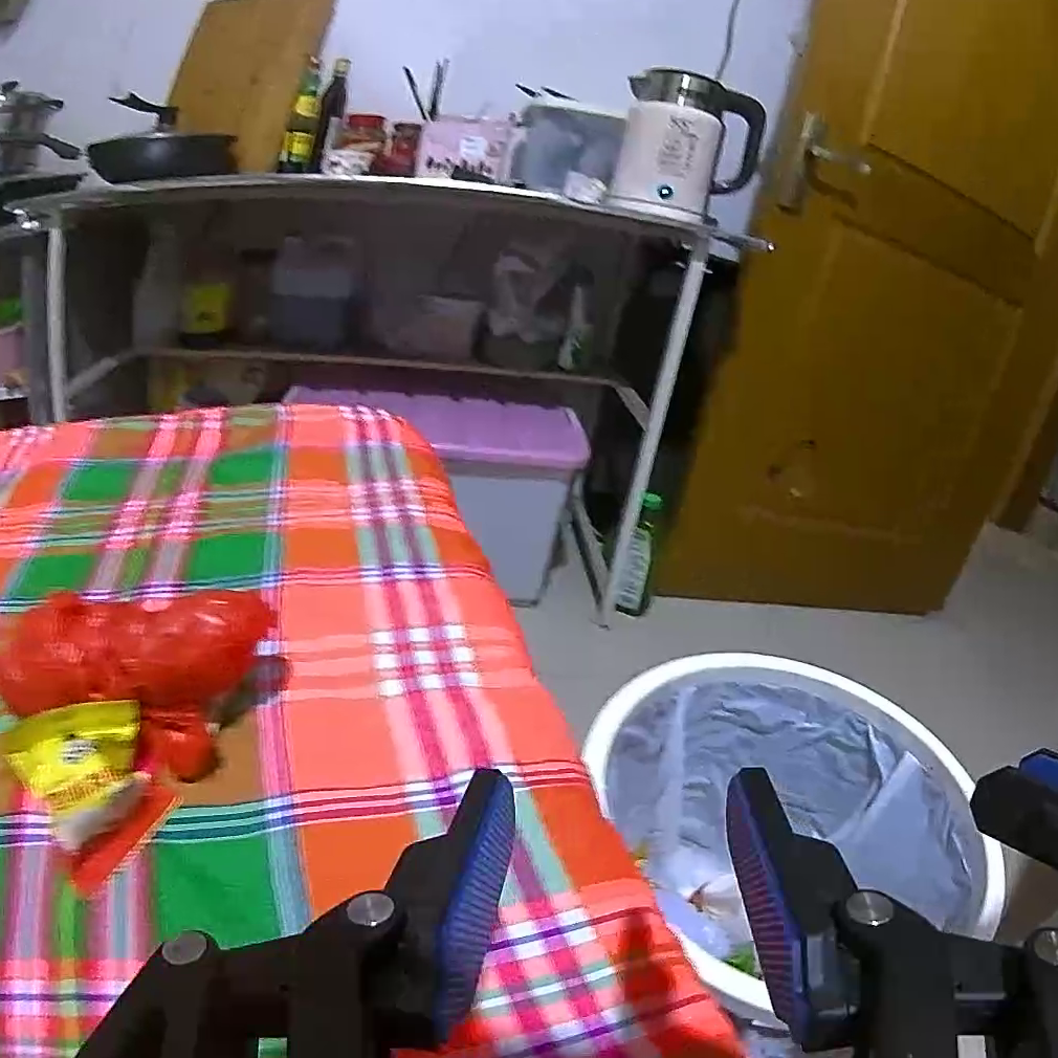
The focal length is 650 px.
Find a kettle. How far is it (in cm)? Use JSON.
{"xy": [676, 123], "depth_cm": 69.3}
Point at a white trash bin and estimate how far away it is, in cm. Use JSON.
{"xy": [862, 775], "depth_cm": 41.1}
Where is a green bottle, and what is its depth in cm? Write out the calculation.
Pixel: (641, 563)
Edge pixels: (628, 614), (660, 498)
Size in the image = sqrt((660 - 628)^2 + (614 - 498)^2) = 120 px
Real size: about 23.6 cm
Distance = focal length * real size / size in the image = 650 * 23.6 / 120 = 127.8 cm
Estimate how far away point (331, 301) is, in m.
0.984
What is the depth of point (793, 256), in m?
0.953
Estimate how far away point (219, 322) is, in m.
0.937
